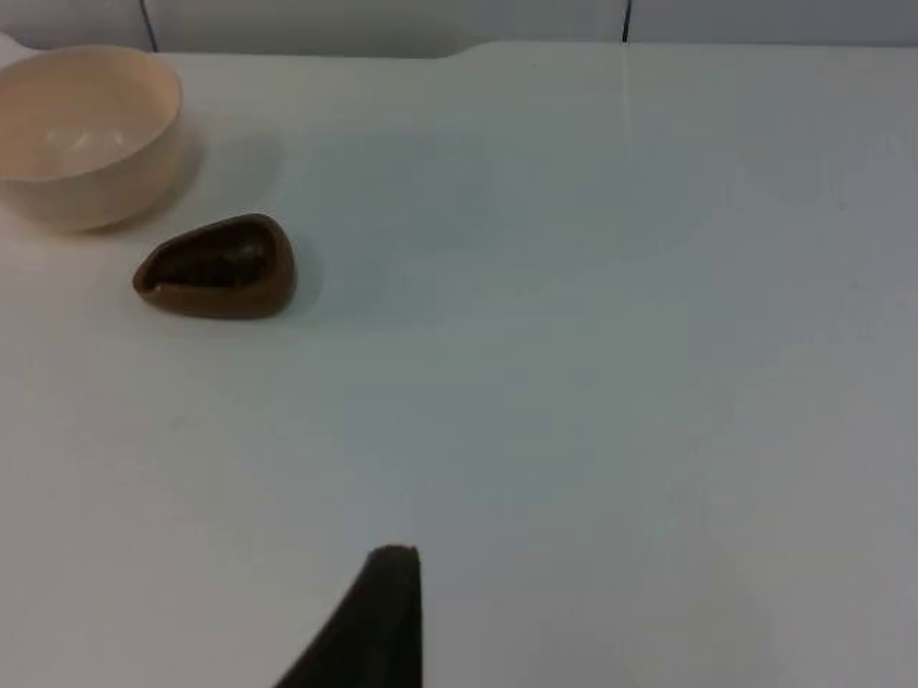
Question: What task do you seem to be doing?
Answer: Unclear, perhaps tabletop pick-and-place

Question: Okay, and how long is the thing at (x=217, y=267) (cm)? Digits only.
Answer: 9.2

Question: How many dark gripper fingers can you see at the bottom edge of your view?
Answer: One

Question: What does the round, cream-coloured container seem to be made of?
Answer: Smooth plastic or ceramic

